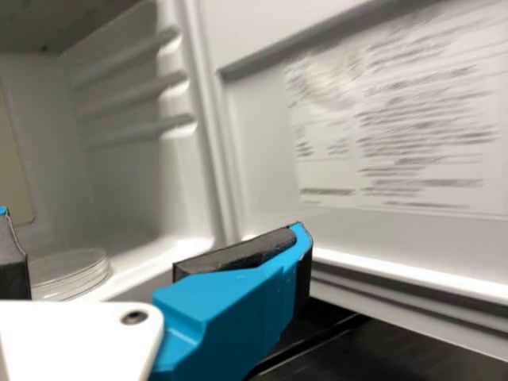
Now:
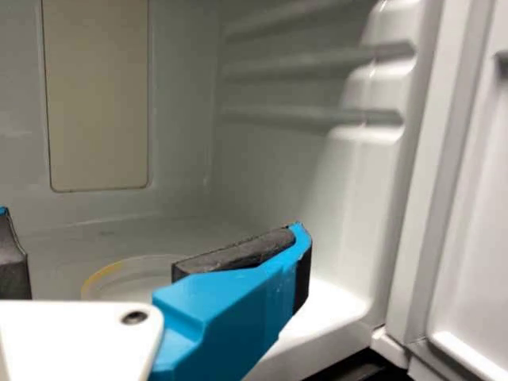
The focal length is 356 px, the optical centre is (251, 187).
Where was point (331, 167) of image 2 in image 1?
[167, 161]
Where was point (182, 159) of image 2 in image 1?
[61, 191]
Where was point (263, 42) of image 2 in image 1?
[101, 86]
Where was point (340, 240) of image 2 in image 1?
[186, 207]
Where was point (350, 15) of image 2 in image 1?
[147, 59]
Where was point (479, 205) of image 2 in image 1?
[239, 154]
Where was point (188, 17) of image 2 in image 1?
[36, 78]
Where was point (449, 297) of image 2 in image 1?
[246, 214]
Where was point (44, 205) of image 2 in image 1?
out of view
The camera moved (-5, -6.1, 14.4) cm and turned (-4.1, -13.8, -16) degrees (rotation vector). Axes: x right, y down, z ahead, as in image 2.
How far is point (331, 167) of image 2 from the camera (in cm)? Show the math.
Match in image 1: (167, 161)
Lens distortion: small
Without the rotation = (167, 161) rotated by (4.1, 13.8, 16) degrees = (267, 126)
Shift in x = 267 - 331 = -64 px
Pixels from centre = 267 - 251 = 16 px
Depth = (focal length × move right - pixels from centre × move ahead) / shift = (356 × (-5) - 16 × 14.4) / (-64) = (-1780 - 230.4) / (-64) = -2010.4 / (-64) = 31.4 cm
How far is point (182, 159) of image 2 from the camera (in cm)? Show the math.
Match in image 1: (61, 191)
Lens distortion: small
Without the rotation = (61, 191) rotated by (4.1, 13.8, 16) degrees = (168, 130)
Shift in y = 130 - 159 = -29 px
Pixels from centre = 130 - 187 = -57 px
Depth = (focal length × move down - pixels from centre × move ahead) / shift = (356 × (-6.1) - (-57) × 14.4) / (-29) = (-2171.6 - (-820.8)) / (-29) = -1350.8 / (-29) = 46.6 cm
